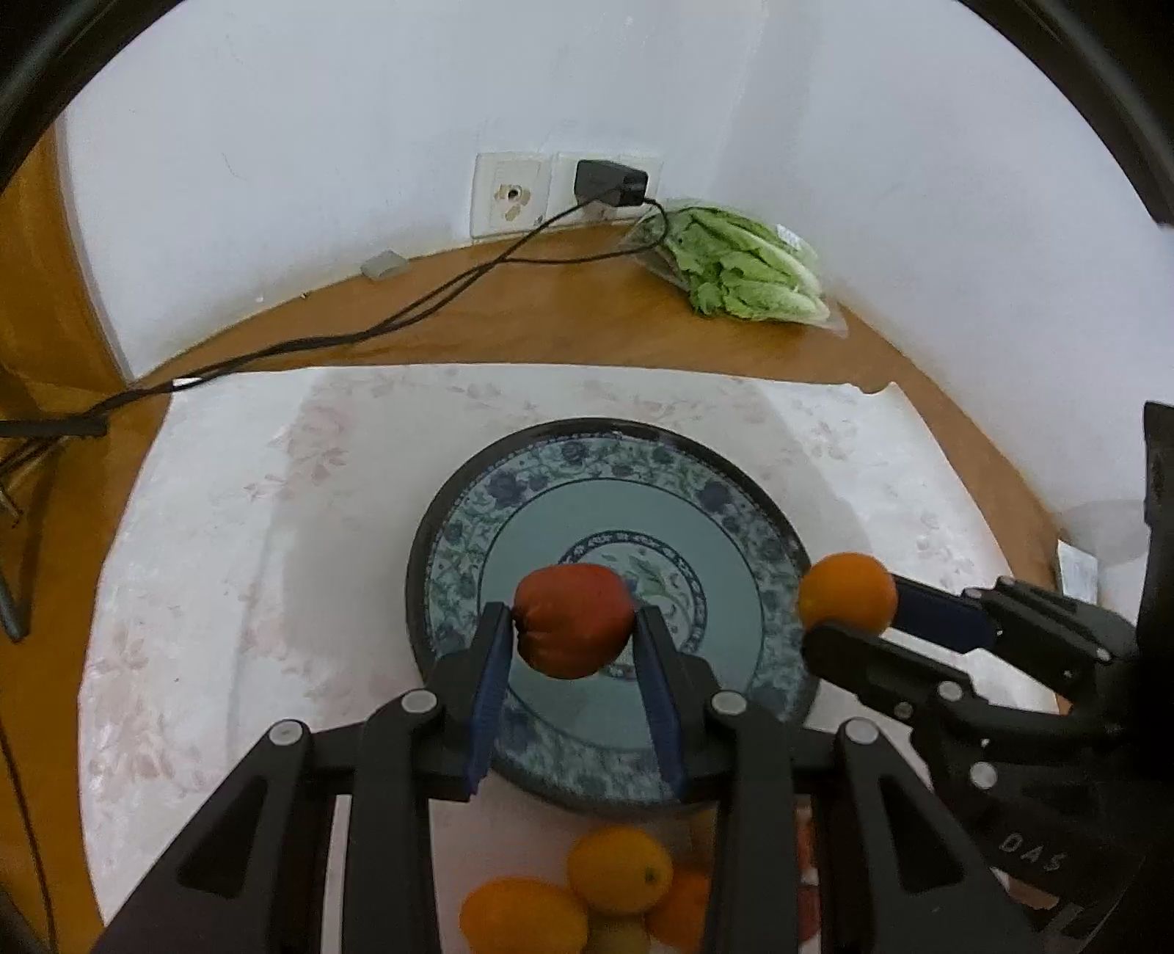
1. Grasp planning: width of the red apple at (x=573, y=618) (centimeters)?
3.1 centimeters
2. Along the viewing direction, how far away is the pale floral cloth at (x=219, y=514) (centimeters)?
16.6 centimeters
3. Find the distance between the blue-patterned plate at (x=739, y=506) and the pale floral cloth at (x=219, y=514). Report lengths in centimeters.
25.3 centimeters
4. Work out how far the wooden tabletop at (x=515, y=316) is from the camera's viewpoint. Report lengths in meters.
0.305 meters
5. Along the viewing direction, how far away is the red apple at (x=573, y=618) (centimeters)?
10.6 centimeters
